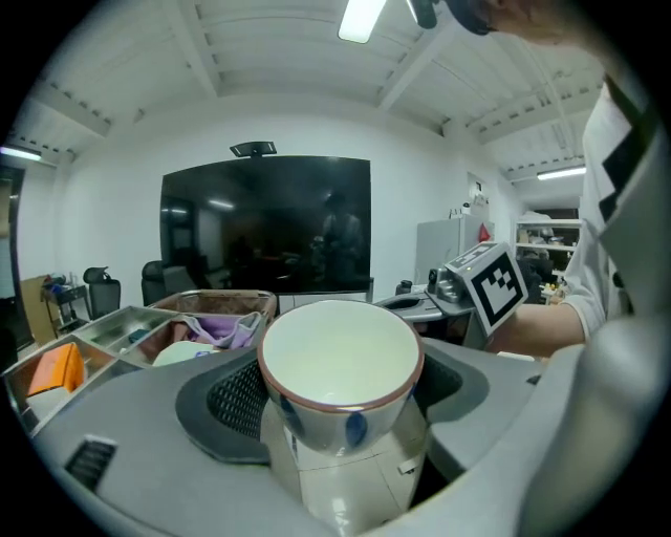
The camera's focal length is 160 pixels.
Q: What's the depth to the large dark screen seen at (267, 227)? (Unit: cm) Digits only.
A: 71
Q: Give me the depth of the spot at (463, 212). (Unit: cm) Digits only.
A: 110
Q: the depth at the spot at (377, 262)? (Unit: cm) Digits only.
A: 144
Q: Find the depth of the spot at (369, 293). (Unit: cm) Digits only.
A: 132
